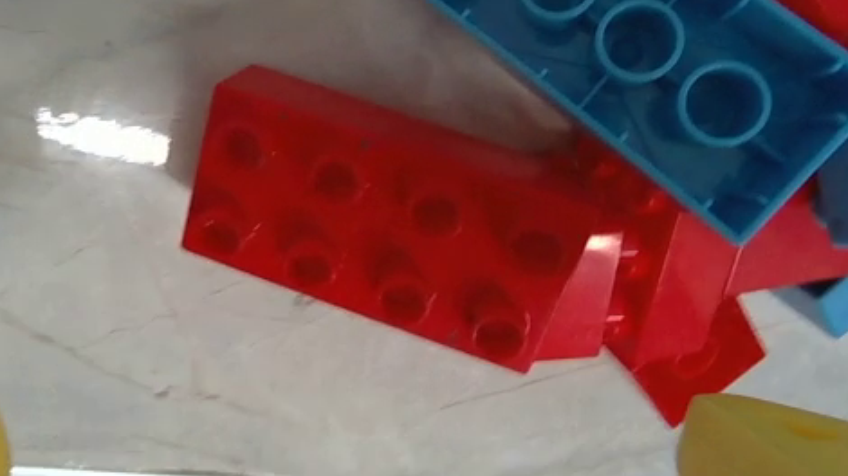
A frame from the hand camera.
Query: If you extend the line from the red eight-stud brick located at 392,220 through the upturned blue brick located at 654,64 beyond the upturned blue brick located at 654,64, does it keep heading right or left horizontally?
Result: right
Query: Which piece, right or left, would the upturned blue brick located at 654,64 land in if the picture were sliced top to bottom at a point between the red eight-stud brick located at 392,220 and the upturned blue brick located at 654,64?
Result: right
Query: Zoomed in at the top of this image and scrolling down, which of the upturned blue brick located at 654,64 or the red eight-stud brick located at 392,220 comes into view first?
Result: the upturned blue brick
